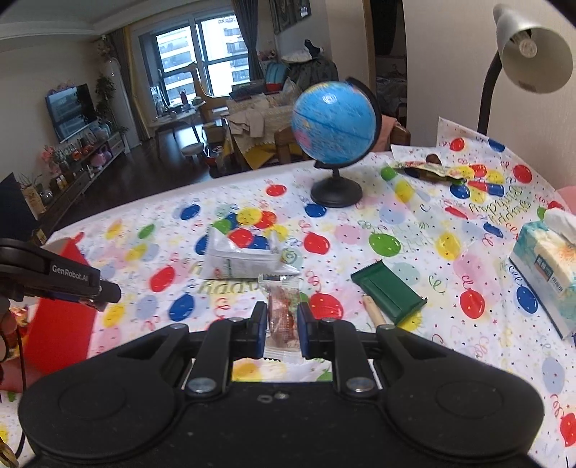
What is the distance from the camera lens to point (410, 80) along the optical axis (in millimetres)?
889

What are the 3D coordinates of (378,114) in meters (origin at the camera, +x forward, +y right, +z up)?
(0.383, 0.157, 0.214)

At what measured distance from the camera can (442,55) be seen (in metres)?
0.644

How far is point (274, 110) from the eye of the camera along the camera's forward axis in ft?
5.921

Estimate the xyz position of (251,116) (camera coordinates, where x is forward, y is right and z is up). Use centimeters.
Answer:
(175.1, -22.8, 91.9)

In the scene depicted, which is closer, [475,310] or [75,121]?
[475,310]

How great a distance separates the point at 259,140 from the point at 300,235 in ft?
5.553

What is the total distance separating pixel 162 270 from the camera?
1.288 feet

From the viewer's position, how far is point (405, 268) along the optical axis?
330mm

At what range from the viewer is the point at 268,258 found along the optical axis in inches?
12.99

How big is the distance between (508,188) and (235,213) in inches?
21.72

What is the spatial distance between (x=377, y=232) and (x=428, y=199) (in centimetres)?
12.6

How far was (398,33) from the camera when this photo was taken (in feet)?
11.052

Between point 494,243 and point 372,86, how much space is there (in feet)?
6.538

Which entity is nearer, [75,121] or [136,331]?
[136,331]

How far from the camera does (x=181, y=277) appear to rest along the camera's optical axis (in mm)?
377

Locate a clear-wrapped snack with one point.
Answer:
(283, 309)

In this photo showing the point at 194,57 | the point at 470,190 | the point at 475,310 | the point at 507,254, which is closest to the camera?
the point at 475,310
